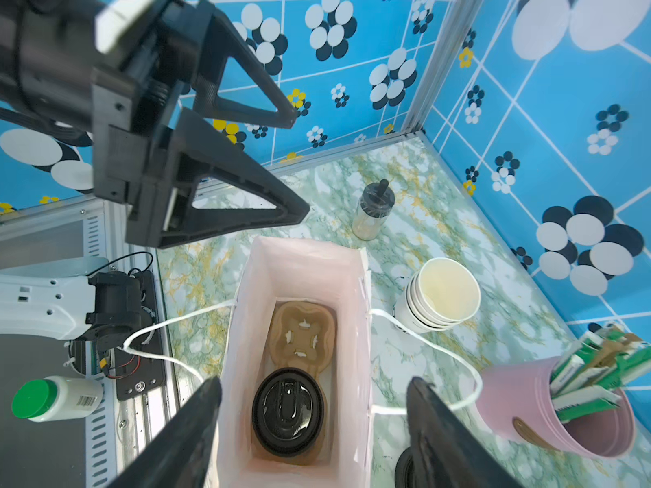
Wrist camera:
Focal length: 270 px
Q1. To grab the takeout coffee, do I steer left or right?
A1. Left

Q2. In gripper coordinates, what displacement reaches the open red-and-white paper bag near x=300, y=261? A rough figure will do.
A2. Left 1 centimeter, down 9 centimeters, forward 23 centimeters

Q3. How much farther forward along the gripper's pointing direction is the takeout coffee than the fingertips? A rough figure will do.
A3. Approx. 14 centimeters

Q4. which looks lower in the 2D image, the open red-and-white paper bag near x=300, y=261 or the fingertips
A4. The fingertips

